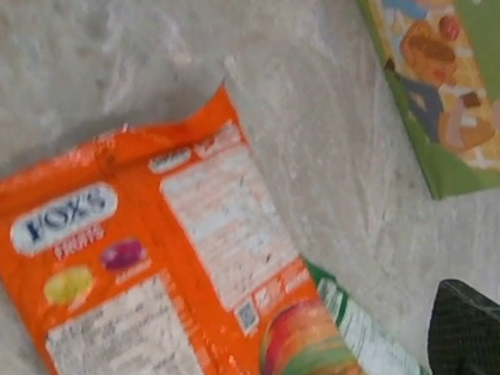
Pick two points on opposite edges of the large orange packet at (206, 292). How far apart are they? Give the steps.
Physical size ≈ 12.0 cm
Edge pixels: (50, 373), (294, 248)
Apparent size = √((294 - 50)² + (373 - 248)²) = 274 px
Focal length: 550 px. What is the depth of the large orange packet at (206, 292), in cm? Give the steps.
Distance from the camera = focal length · physical size / apparent size = 550 · 12.0 / 274 = 24.1 cm
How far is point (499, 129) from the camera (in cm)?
31.7
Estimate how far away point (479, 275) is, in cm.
37.7
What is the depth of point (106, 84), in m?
0.262
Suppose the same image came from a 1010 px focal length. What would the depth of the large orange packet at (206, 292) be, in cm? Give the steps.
Distance from the camera = focal length · physical size / apparent size = 1010 · 12.0 / 274 = 44.2 cm
